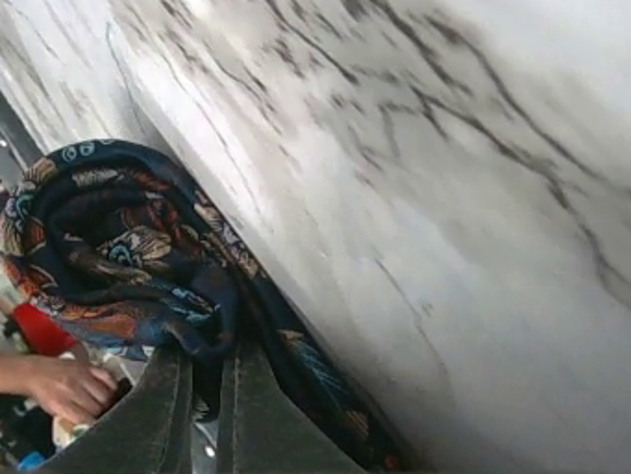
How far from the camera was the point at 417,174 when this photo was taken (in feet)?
0.232

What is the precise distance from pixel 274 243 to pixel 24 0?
109 millimetres

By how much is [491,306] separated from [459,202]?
0.012 metres

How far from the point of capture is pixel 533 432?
3.15 inches

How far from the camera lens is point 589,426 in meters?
0.070

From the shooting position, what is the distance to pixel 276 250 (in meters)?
0.120

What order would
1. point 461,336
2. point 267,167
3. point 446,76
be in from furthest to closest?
1. point 267,167
2. point 461,336
3. point 446,76

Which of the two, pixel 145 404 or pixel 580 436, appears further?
pixel 145 404

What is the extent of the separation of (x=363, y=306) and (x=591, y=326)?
4.3cm

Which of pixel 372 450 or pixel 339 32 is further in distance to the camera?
pixel 372 450

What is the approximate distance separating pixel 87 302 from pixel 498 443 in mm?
78

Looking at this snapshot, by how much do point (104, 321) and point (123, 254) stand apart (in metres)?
0.015

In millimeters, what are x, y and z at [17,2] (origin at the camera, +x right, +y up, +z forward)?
(-79, 62, 187)

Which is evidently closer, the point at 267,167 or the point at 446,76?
the point at 446,76

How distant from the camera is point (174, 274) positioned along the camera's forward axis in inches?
5.31

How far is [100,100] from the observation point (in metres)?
0.168

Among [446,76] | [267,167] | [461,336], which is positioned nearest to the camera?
[446,76]

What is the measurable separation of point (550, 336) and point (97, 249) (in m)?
0.098

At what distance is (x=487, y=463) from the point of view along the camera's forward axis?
0.096 meters

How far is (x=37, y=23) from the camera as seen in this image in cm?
18.2

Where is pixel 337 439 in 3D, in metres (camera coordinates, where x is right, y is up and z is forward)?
(0.004, -0.034, 0.123)

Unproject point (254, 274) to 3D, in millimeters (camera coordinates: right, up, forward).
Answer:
(-11, -7, 133)

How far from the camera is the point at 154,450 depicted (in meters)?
0.084
